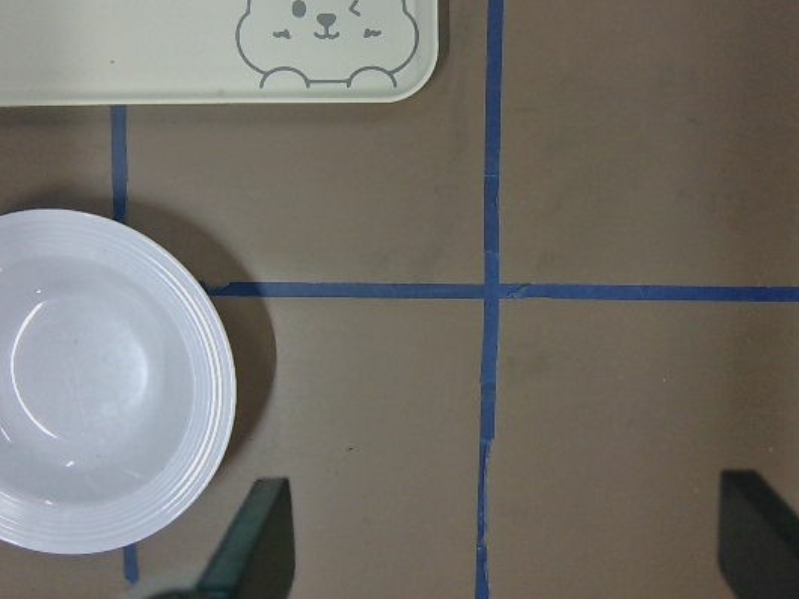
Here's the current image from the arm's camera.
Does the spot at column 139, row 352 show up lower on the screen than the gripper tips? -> no
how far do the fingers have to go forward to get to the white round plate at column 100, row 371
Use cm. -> around 30.1 cm
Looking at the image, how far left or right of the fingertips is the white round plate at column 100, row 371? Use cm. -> 24.6 cm left
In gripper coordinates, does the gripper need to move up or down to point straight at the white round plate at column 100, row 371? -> down
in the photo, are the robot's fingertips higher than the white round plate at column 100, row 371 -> no
